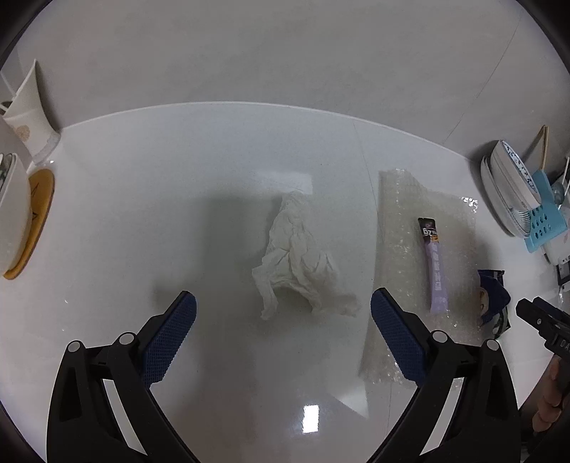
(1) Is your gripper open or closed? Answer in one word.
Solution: Open
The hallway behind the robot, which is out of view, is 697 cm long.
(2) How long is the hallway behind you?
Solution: 697 cm
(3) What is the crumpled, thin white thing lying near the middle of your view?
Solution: A crumpled tissue
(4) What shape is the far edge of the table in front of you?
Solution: The far edge of the table is curved.
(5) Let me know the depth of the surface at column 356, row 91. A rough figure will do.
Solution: The surface at column 356, row 91 sits about 244 millimeters away.
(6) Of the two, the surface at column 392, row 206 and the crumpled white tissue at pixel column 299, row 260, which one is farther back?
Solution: I think the surface at column 392, row 206.
